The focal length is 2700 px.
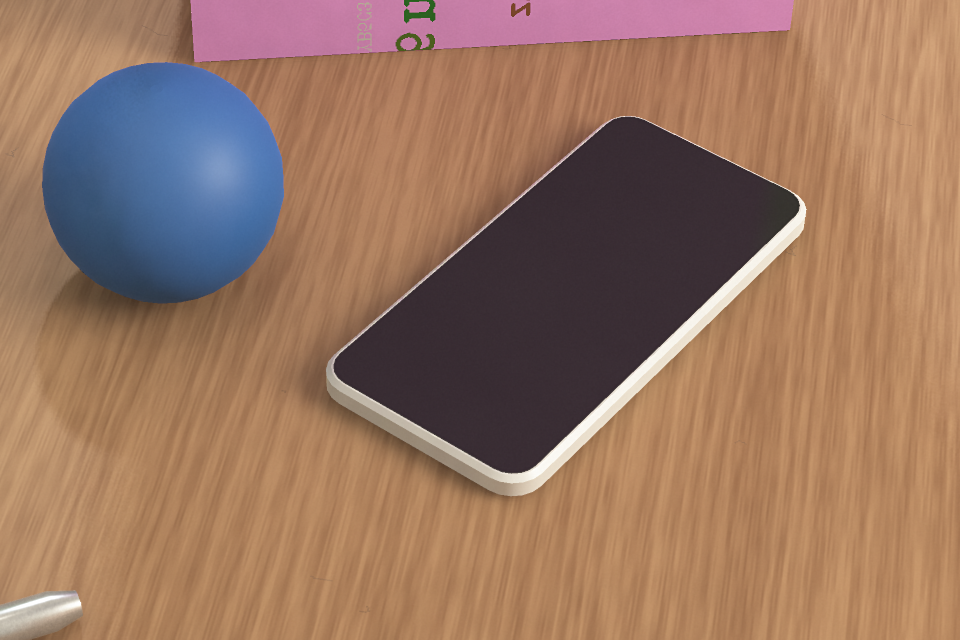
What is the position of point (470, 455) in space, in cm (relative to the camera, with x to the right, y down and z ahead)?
(-0.3, 3.6, 71.2)

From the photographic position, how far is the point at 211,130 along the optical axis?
723 mm

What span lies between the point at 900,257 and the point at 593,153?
95 mm

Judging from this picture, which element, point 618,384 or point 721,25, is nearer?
point 618,384

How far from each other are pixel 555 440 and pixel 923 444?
0.10m

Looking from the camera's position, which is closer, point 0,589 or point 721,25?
point 0,589

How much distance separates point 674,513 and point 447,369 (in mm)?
75

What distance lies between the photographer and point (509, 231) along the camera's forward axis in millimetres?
776

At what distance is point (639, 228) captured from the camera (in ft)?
2.55

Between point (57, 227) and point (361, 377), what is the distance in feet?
0.30

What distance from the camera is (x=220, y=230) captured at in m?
0.73

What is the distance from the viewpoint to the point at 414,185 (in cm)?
80.2

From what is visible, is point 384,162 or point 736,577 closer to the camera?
point 736,577

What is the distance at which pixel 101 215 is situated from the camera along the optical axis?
721mm

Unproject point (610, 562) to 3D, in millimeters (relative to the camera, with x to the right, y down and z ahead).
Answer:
(34, 63, 697)

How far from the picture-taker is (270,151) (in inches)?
29.10

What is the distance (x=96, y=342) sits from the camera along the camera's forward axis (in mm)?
751
